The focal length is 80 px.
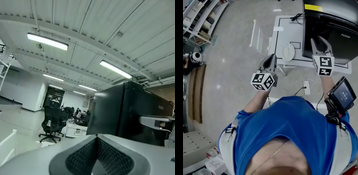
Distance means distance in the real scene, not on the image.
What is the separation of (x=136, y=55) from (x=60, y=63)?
3.056m

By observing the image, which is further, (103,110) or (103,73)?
(103,73)

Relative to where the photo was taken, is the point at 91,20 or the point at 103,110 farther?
the point at 91,20

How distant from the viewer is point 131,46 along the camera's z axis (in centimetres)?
188.8

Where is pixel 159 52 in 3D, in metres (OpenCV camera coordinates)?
(1.873, -0.974, 1.671)

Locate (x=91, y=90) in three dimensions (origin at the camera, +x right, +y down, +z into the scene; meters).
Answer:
(0.251, 0.150, 5.080)

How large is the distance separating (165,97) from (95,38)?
2937 millimetres

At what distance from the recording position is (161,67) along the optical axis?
211.4cm

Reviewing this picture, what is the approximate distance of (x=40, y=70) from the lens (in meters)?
4.787

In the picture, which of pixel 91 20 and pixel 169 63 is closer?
pixel 91 20

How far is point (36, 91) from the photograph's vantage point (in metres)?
4.883

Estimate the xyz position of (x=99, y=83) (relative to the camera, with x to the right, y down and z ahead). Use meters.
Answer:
(0.690, -0.215, 4.823)

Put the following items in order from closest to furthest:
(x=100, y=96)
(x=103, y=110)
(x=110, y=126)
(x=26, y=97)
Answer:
(x=110, y=126), (x=103, y=110), (x=100, y=96), (x=26, y=97)

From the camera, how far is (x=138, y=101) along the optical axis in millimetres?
280

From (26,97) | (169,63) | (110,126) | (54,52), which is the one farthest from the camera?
(26,97)

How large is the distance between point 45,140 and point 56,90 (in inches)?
132.02

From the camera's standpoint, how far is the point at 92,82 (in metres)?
4.883

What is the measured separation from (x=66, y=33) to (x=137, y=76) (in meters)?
2.903

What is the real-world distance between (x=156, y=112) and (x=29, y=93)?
5.970 metres

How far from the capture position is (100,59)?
9.165 feet

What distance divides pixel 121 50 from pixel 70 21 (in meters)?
1.506

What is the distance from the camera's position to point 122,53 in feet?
7.383

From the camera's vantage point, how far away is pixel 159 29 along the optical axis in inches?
45.52
